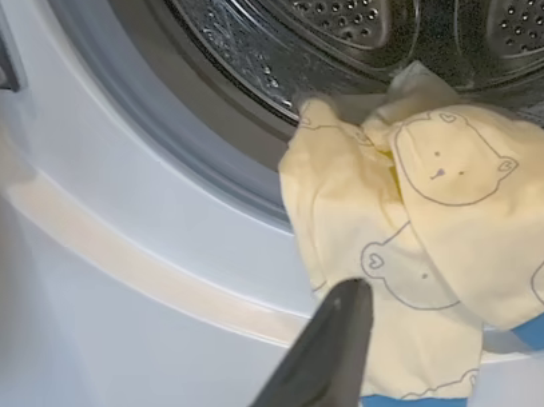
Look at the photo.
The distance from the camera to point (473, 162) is 36 cm.
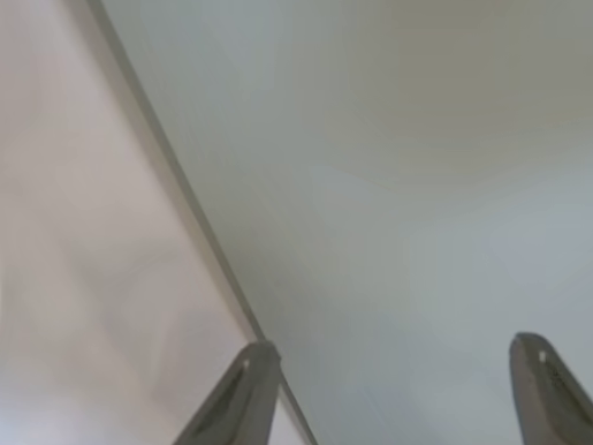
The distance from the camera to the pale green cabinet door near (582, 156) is 21 cm.
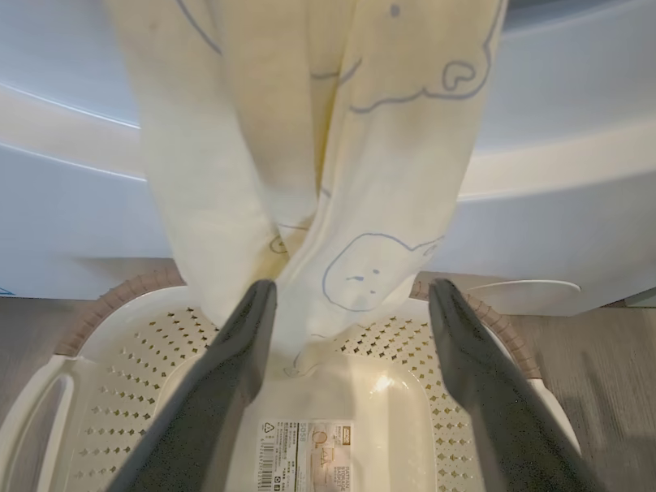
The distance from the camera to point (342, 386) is 38 cm.
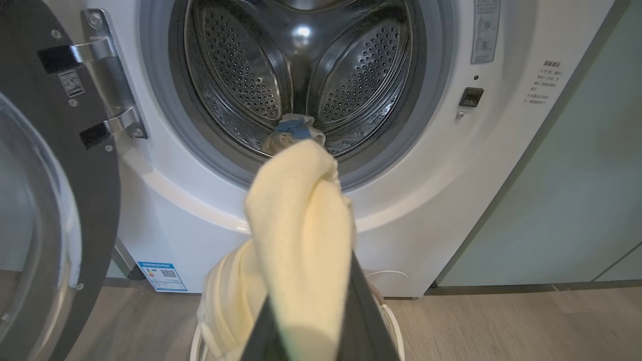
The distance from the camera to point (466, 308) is 58 cm.
